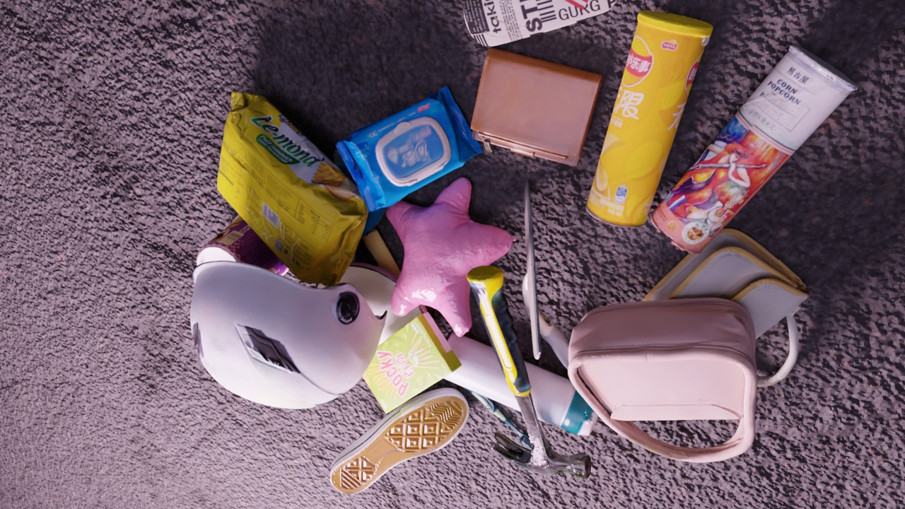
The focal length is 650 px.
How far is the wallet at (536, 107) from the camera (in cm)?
72.9
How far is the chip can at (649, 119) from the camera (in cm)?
67.5
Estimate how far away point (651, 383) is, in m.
0.691
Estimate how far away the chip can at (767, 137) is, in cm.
65.4
